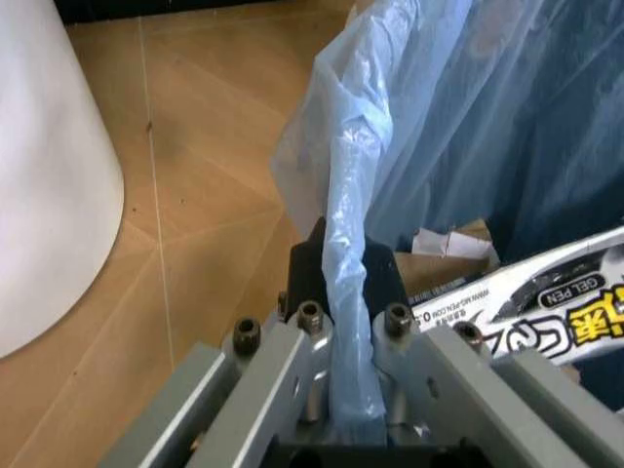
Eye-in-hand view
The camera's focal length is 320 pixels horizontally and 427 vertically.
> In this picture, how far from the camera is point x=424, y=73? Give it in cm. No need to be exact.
15 cm.
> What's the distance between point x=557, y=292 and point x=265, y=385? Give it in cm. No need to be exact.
14 cm.
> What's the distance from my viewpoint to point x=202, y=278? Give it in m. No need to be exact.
0.47 m.
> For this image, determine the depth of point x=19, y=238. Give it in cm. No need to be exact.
32 cm.
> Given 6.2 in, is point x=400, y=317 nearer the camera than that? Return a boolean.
True
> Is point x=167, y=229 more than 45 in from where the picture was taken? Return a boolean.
False
